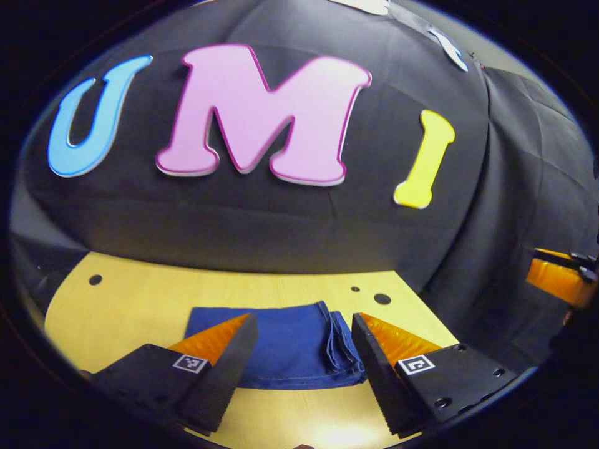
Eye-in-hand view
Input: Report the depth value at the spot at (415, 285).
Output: 0.765 meters
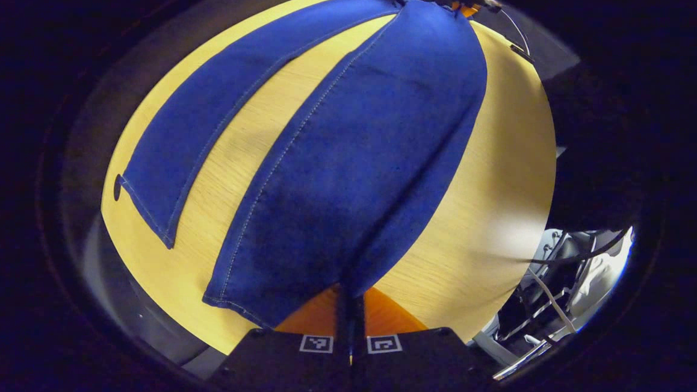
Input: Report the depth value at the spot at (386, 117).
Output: 0.145 meters
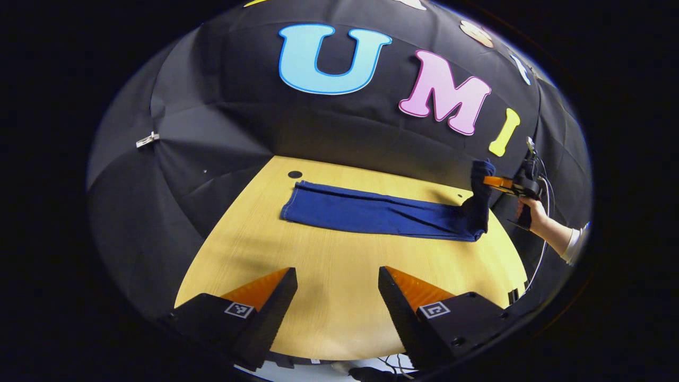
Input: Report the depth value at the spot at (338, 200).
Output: 0.503 meters
